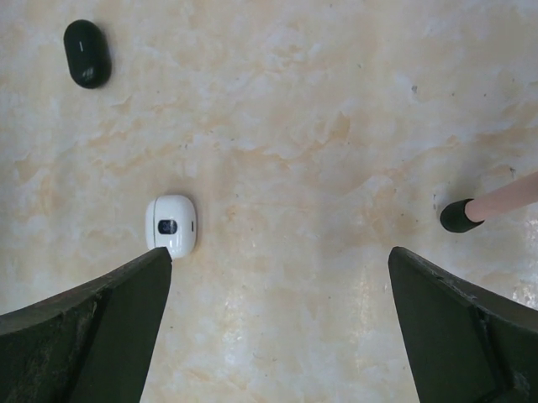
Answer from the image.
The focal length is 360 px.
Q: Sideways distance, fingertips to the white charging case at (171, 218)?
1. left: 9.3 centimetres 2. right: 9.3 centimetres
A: 1. left: 9.3 centimetres
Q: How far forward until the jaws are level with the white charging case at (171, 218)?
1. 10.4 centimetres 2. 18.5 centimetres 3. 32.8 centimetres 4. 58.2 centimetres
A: 1. 10.4 centimetres
